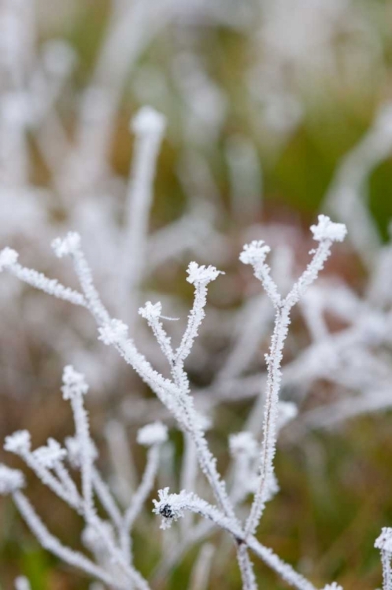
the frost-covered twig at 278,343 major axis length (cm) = 5.3
